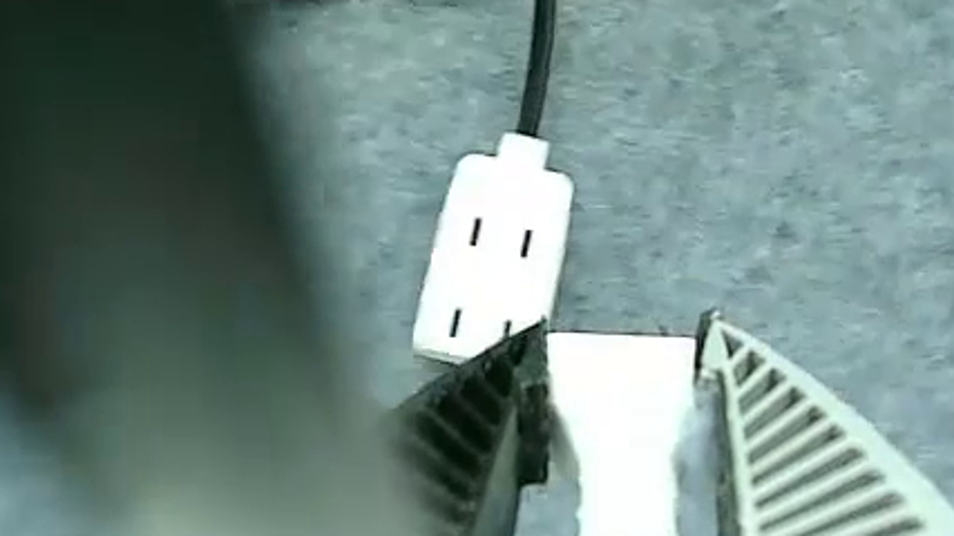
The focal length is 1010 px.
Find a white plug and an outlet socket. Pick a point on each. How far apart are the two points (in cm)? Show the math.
White plug: pixel (624, 458), depth ≈ 11.8 cm
Outlet socket: pixel (497, 253), depth ≈ 23.4 cm
Gap in the image plane ≈ 3.6 cm
Depth gap = 23.4 - 11.8 = 11.6 cm
Total distance = sqrt(gap in the image plane^2 + depth gap^2) = sqrt(3.6^2 + 11.6^2) = 12.1 cm
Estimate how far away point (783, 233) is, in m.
0.257
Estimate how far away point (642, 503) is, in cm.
11.3
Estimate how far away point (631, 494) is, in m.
0.114
